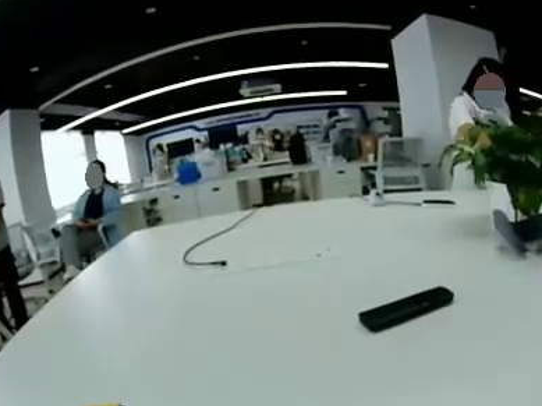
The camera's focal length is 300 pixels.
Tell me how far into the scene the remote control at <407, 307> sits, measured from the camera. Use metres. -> roughly 0.34 m
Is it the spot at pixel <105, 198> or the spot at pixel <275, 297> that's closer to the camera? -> the spot at pixel <275, 297>
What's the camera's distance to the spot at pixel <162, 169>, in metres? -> roughly 5.11 m
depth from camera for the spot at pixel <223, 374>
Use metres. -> roughly 0.29 m
